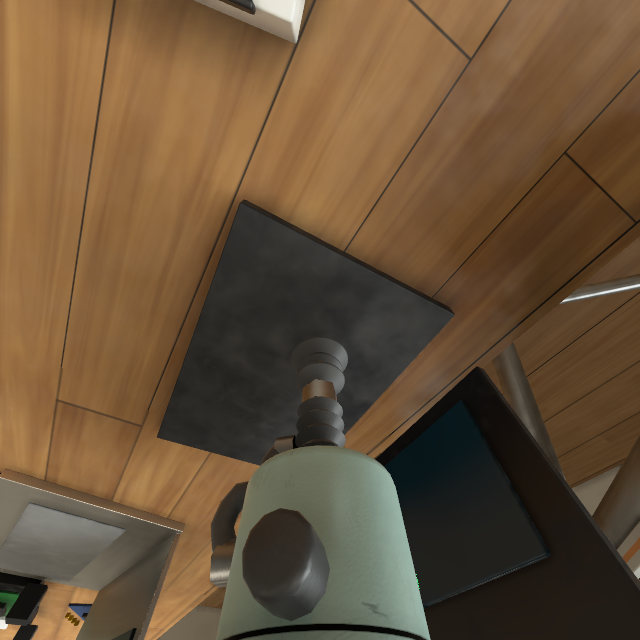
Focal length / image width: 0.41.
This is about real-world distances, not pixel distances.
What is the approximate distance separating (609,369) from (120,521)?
2.17 m

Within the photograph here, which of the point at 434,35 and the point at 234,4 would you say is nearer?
the point at 234,4

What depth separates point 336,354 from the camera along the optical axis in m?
0.12

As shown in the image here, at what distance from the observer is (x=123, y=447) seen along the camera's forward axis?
1.698 feet

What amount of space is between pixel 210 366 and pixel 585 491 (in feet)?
9.69

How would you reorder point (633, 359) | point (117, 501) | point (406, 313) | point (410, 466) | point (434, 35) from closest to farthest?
point (434, 35), point (410, 466), point (406, 313), point (117, 501), point (633, 359)

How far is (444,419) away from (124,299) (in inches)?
15.59

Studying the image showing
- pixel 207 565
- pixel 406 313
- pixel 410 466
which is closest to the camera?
pixel 410 466

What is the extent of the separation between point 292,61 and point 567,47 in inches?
8.97

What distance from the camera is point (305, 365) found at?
108 mm

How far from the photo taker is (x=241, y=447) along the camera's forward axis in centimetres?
48.9

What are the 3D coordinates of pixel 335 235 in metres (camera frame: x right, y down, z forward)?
(0.017, -0.094, 0.313)

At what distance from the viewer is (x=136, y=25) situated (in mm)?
222

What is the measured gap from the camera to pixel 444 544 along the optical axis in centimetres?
22.6

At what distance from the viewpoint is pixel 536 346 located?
54.99 inches

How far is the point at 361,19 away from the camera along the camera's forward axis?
222 millimetres

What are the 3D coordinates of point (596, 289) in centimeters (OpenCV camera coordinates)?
(60.1, -6.6, 61.0)

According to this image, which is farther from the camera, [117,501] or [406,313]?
[117,501]

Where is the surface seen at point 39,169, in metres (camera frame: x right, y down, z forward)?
(-0.275, -0.148, 0.275)

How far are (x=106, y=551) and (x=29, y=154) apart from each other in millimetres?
925

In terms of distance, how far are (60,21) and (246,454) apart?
555 millimetres

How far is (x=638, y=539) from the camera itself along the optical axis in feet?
1.12
